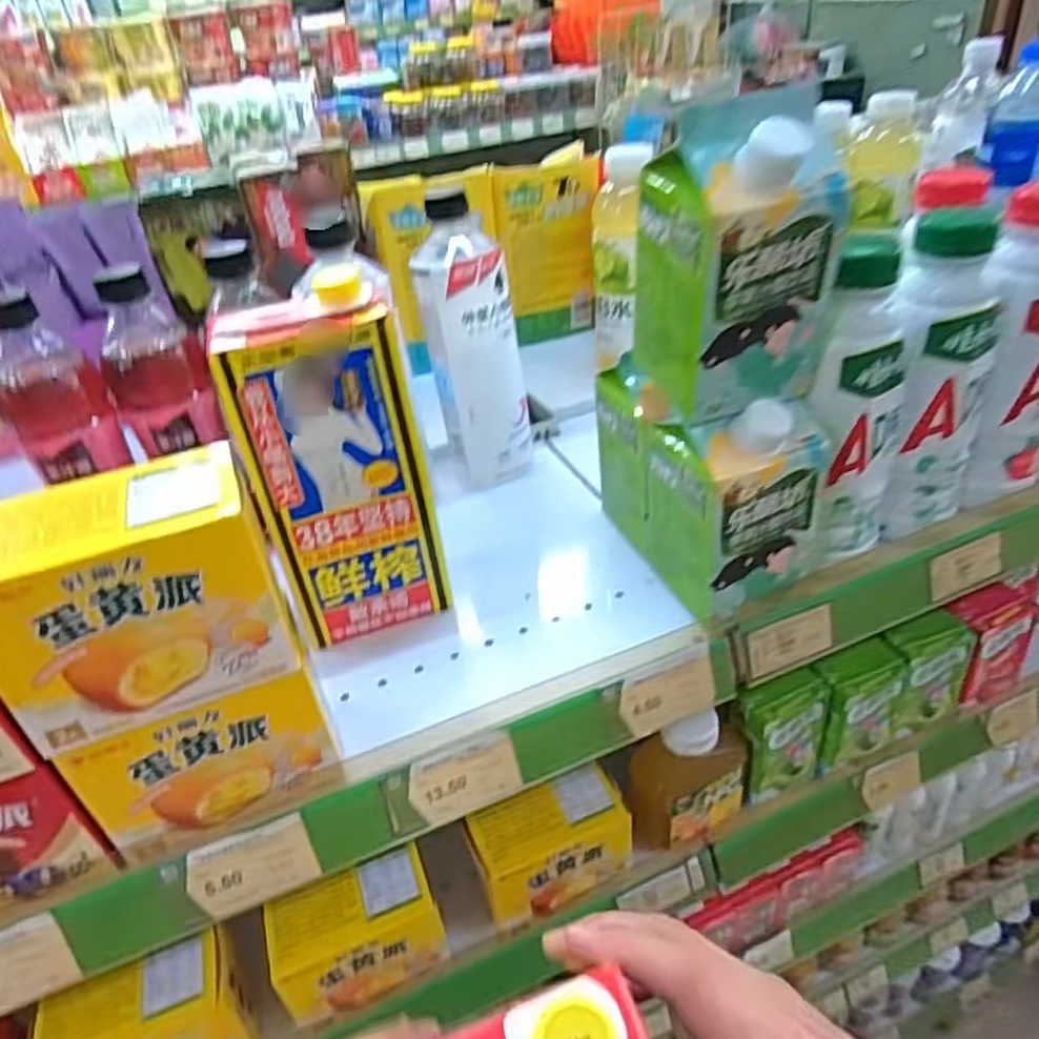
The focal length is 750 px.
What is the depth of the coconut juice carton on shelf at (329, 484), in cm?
42.9
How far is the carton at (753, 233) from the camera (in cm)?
37.1
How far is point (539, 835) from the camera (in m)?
0.512
